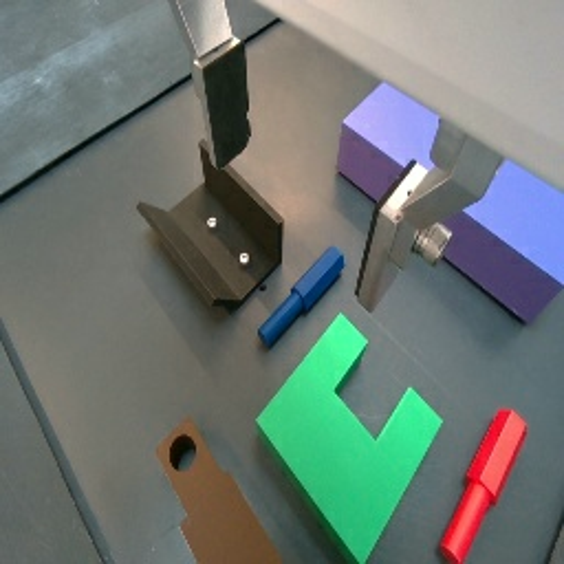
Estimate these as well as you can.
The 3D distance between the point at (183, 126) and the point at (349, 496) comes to 37.7 centimetres.
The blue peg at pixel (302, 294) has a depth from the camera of 31.4 centimetres.
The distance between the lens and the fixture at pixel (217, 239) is 35.8 centimetres.
